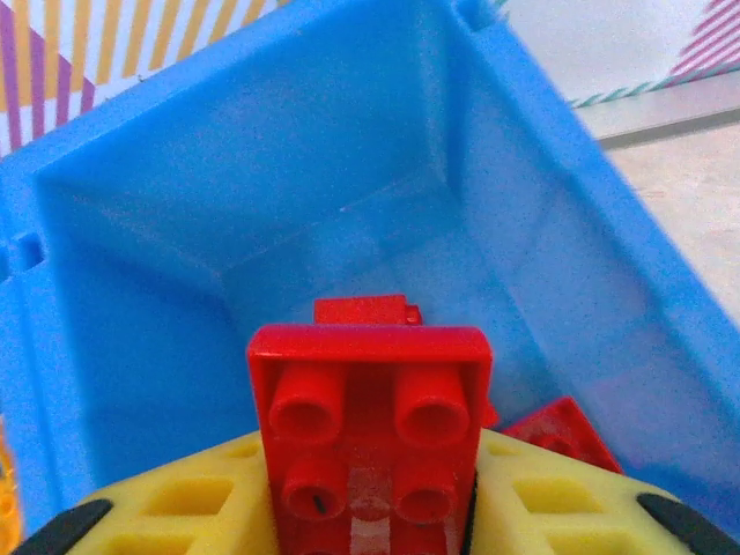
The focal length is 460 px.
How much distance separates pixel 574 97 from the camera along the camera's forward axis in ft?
0.780

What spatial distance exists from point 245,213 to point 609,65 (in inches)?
7.49

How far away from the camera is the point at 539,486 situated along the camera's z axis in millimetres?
70

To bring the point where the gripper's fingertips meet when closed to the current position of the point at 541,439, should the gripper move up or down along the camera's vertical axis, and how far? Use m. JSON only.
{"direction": "down", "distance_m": 0.025}

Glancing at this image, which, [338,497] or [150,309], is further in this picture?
[150,309]

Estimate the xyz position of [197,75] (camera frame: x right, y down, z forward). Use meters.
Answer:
(-0.050, -0.060, 0.134)

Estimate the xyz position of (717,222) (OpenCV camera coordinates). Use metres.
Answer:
(0.158, -0.025, 0.202)

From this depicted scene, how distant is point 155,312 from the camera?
16.4cm

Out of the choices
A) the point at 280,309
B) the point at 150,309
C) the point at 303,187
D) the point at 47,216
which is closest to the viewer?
the point at 47,216

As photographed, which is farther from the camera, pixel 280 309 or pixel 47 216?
pixel 280 309

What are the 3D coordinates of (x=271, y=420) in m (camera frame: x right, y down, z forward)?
(-0.013, 0.019, 0.061)

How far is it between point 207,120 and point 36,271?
6.7cm

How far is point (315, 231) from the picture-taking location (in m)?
0.228

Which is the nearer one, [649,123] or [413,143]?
[413,143]

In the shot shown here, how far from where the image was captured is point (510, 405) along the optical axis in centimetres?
19.0

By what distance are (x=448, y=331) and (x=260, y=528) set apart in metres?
0.041

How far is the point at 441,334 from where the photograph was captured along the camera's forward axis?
62 millimetres

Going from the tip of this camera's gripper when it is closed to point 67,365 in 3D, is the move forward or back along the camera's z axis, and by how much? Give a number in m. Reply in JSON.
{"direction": "forward", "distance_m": 0.024}

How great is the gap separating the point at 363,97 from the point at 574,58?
12.0 cm

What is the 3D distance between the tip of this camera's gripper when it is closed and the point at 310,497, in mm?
25

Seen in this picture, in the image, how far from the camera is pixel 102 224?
15.7cm

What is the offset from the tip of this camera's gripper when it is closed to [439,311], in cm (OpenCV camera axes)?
(3.3, -2.0, 11.4)

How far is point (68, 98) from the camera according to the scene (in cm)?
19.6

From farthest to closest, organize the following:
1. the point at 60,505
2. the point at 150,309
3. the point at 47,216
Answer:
the point at 150,309 > the point at 47,216 > the point at 60,505

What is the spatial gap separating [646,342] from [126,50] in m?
0.204

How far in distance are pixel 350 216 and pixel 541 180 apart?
0.120 metres

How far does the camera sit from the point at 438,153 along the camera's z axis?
20.4cm
